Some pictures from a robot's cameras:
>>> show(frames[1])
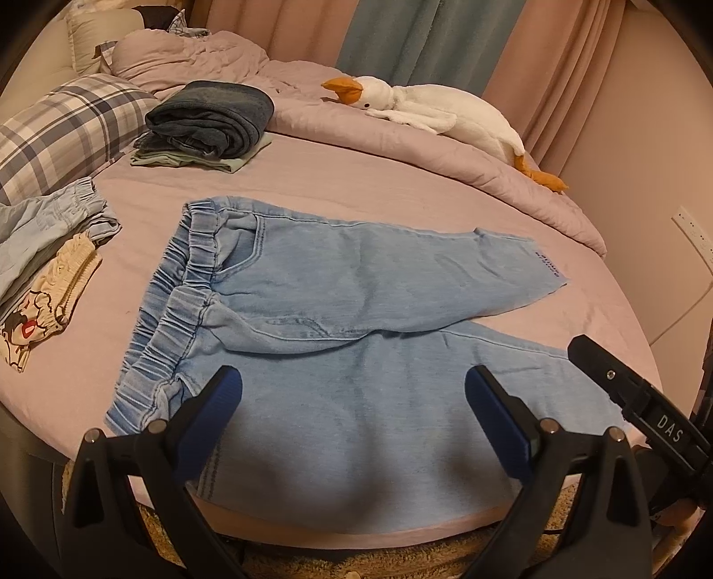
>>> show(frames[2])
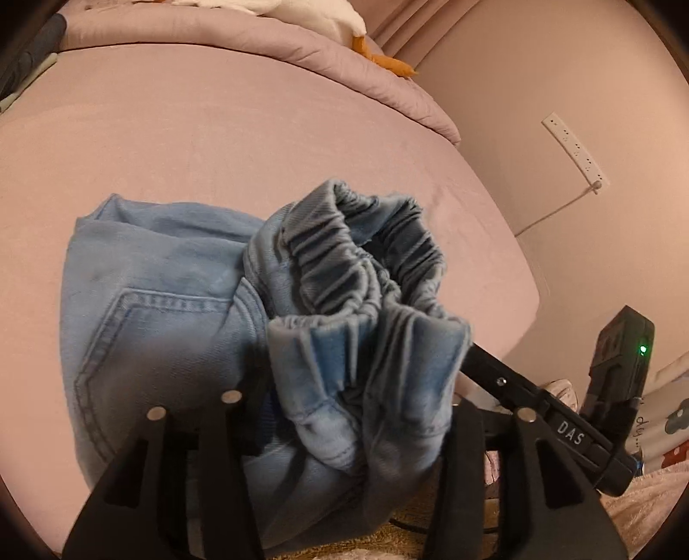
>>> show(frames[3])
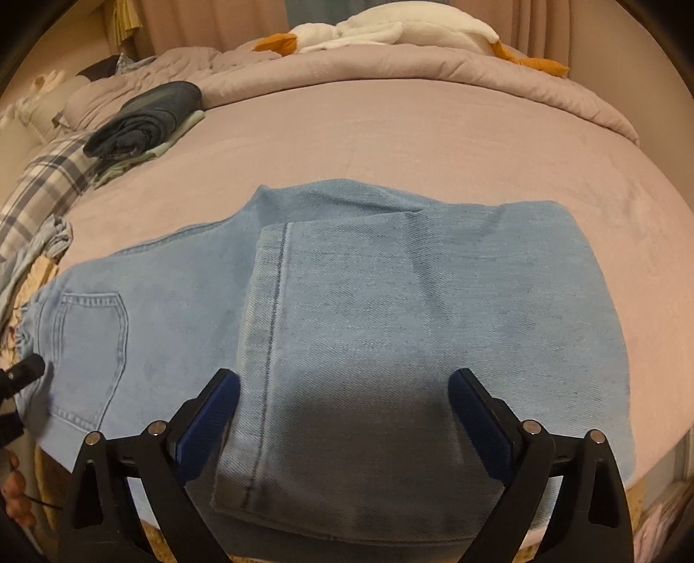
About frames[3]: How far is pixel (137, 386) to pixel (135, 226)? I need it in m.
0.191 m
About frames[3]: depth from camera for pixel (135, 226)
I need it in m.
0.213 m
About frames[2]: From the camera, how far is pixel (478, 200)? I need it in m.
0.601 m
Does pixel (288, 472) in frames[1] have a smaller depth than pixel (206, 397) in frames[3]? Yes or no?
No
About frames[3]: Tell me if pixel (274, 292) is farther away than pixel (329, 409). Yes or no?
Yes
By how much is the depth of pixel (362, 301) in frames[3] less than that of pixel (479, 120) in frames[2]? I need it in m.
0.882 m
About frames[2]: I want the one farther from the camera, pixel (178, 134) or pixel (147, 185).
Pixel (178, 134)
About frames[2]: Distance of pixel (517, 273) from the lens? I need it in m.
0.533 m
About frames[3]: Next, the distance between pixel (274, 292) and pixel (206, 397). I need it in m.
0.071 m
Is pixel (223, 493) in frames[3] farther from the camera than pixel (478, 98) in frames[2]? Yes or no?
No
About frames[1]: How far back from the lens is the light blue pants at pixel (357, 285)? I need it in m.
0.270 m
